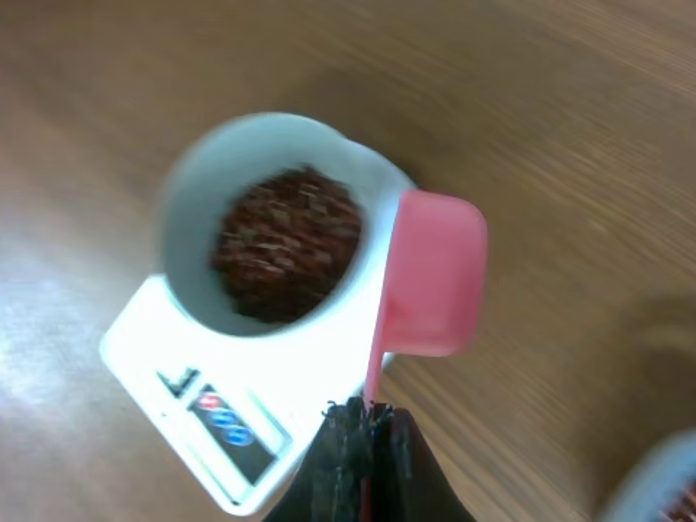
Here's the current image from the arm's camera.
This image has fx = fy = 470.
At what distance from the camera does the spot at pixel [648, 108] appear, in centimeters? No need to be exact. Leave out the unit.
29
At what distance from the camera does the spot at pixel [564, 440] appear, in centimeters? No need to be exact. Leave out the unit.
26
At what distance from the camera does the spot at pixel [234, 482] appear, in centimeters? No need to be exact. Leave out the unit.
28
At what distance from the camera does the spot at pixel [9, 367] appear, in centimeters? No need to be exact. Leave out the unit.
37
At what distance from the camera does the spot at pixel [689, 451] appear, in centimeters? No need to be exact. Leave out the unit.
18
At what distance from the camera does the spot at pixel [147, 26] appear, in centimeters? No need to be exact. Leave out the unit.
42
